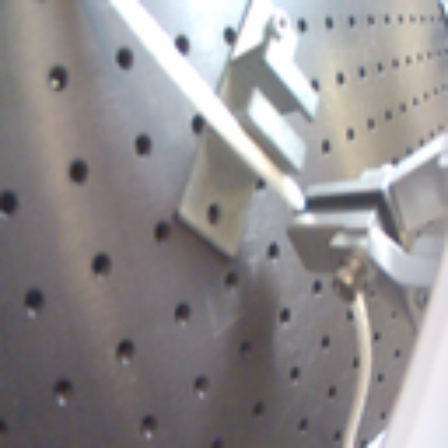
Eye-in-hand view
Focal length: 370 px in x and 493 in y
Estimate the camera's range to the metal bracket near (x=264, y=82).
13.4 cm.
